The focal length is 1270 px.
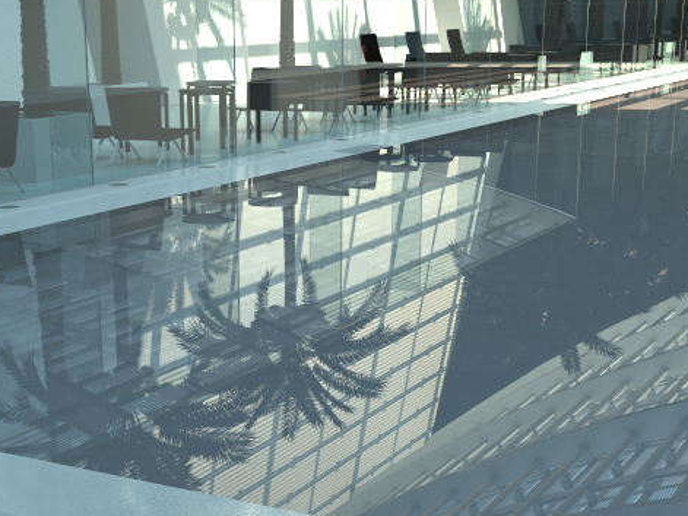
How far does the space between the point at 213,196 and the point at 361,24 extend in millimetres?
6510

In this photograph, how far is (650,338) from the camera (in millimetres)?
6925

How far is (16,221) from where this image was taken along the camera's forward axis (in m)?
10.9

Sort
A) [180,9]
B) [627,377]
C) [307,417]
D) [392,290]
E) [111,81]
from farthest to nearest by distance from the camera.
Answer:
1. [180,9]
2. [111,81]
3. [392,290]
4. [627,377]
5. [307,417]

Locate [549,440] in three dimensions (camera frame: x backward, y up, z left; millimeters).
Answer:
(-5240, -748, -837)

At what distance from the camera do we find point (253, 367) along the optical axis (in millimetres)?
6323

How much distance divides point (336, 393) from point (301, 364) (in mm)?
539

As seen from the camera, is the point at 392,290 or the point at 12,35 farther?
the point at 12,35

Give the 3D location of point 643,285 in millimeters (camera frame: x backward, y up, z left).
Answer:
(-8265, -190, -1874)

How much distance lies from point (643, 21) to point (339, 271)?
24.7 metres

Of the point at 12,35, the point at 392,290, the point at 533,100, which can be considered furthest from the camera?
the point at 533,100

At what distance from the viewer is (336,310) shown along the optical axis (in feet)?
24.9

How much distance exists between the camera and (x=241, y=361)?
643cm

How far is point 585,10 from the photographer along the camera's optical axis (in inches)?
1084

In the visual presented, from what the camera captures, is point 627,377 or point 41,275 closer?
point 627,377

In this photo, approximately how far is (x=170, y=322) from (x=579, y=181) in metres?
6.98

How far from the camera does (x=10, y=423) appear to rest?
17.8 ft

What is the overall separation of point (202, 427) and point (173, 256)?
13.4 ft

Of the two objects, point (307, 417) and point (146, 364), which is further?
point (146, 364)

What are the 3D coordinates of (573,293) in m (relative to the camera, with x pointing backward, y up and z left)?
(-8.06, -0.23, -1.41)

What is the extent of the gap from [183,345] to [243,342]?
0.32 metres

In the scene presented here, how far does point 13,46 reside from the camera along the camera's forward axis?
38.7 feet

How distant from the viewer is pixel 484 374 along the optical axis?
244 inches
